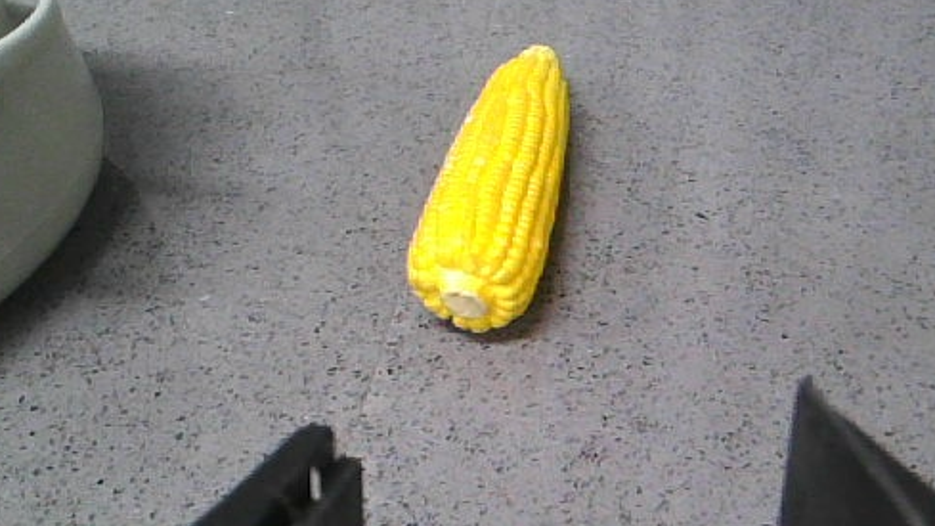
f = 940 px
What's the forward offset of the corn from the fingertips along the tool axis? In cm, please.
22.4
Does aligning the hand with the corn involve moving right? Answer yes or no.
No.
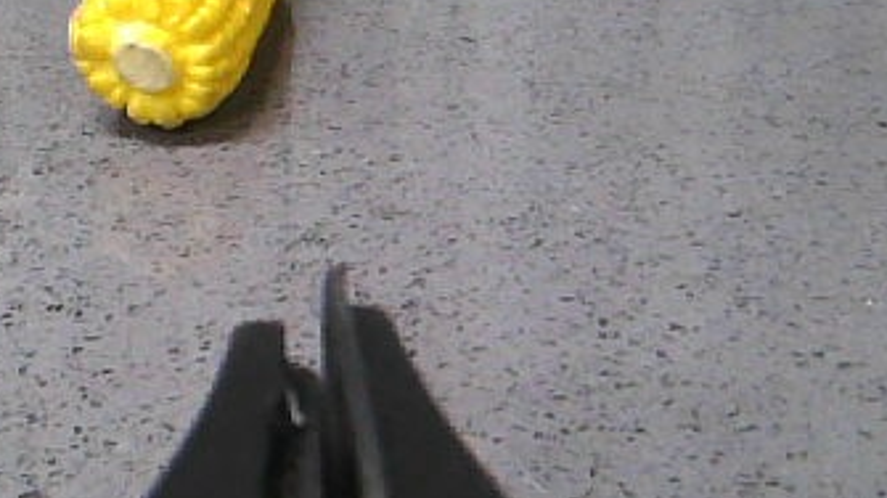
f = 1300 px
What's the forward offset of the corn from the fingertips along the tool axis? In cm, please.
24.0
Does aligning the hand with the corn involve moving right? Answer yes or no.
No.
